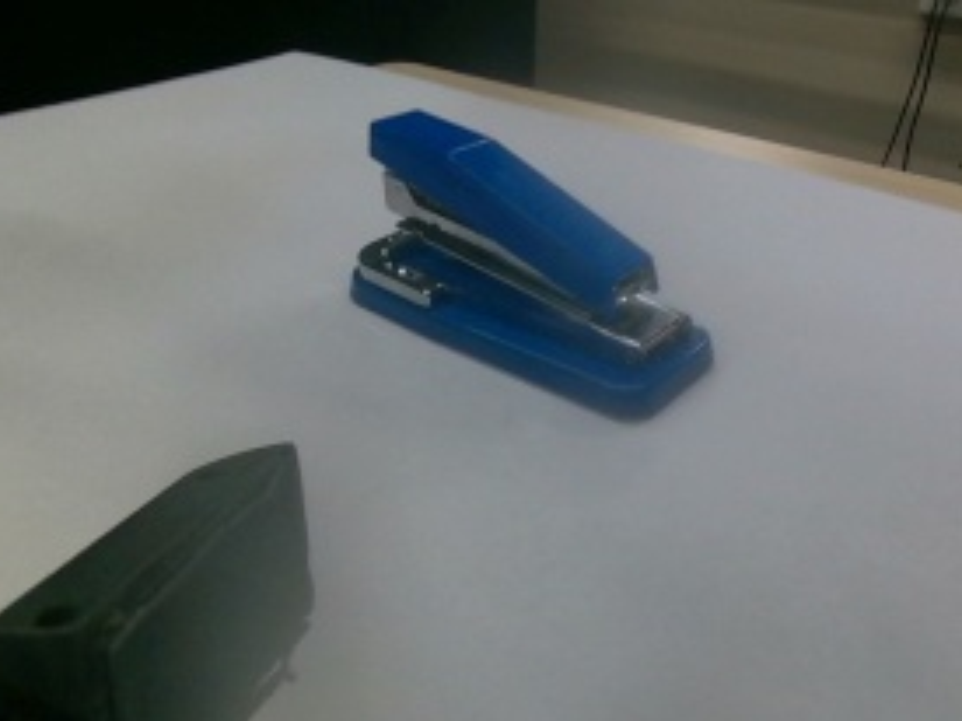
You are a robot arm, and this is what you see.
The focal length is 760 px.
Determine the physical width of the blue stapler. roughly 59 mm
